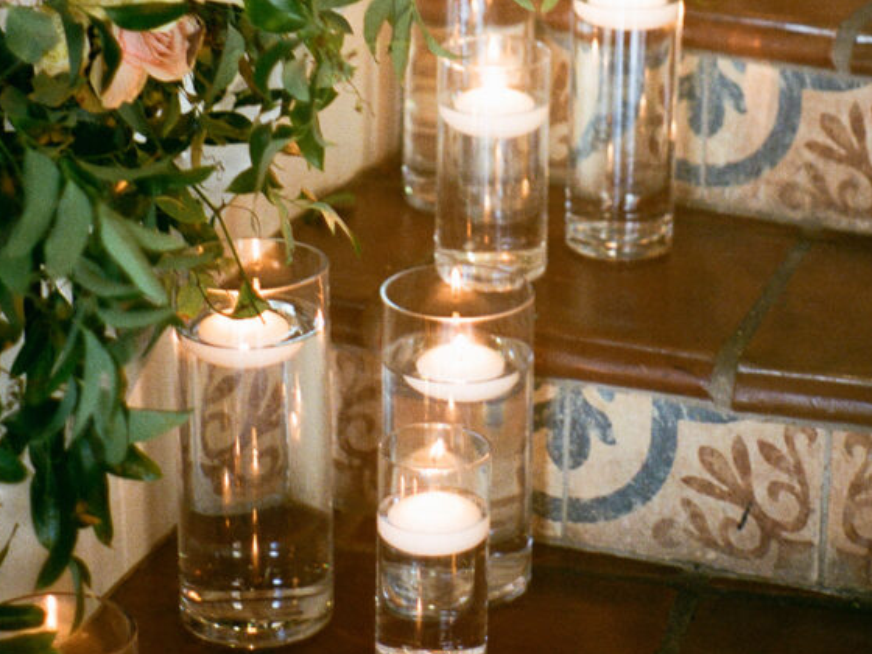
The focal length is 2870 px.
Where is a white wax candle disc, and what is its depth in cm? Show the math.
Pixel: (433, 522)
Edges: (379, 523), (488, 522)
Size in the image = sqrt((488 - 379)**2 + (523 - 522)**2) = 109 px
Physical size ~ 7.4 cm
Distance from the camera = focal length * physical size / size in the image = 2870 * 7.4 / 109 = 194.8 cm
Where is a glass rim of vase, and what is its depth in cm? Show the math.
Pixel: (458, 295)
Edges: (379, 291), (534, 296)
Size in the image = sqrt((534 - 379)**2 + (296 - 291)**2) = 155 px
Physical size ~ 11.1 cm
Distance from the camera = focal length * physical size / size in the image = 2870 * 11.1 / 155 = 205.5 cm
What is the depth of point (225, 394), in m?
1.991
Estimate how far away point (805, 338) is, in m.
2.146
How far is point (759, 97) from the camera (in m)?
2.364
